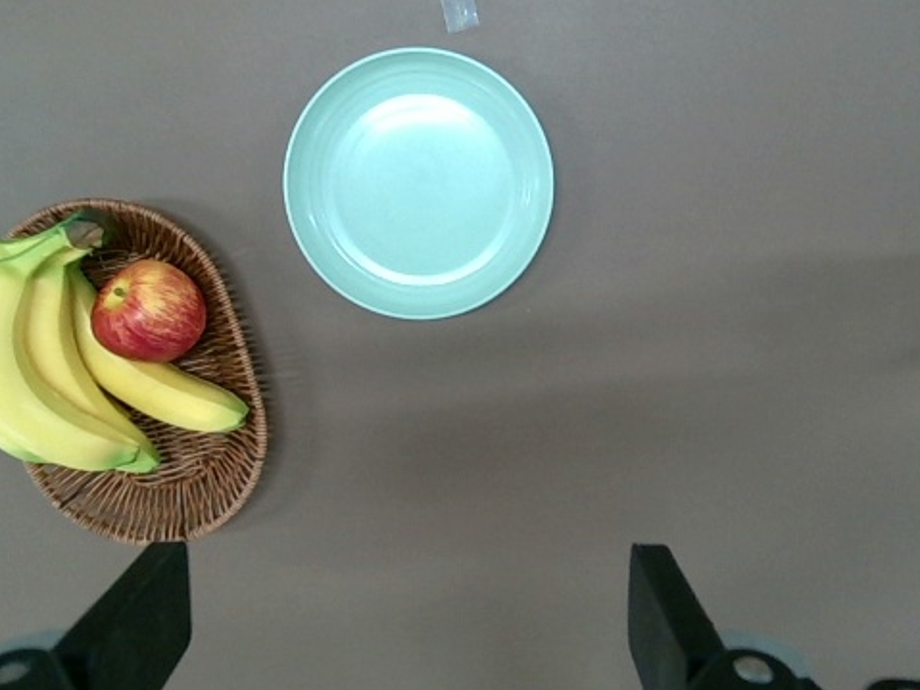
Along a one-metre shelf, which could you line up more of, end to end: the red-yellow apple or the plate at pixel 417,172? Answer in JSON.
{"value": "the red-yellow apple"}
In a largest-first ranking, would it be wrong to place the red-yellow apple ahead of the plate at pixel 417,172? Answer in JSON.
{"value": "yes"}
